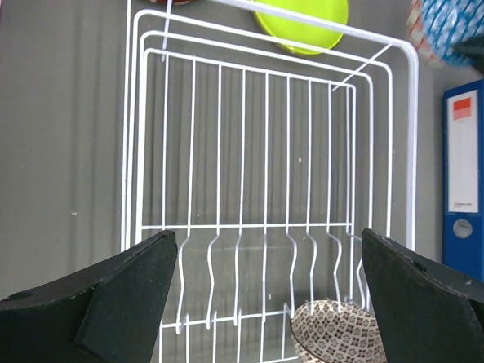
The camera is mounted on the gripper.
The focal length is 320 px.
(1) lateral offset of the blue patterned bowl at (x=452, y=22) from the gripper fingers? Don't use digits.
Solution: right twenty-two centimetres
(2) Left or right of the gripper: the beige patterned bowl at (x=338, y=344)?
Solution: right
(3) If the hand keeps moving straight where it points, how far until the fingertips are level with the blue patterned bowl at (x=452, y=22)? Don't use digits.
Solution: thirty-two centimetres
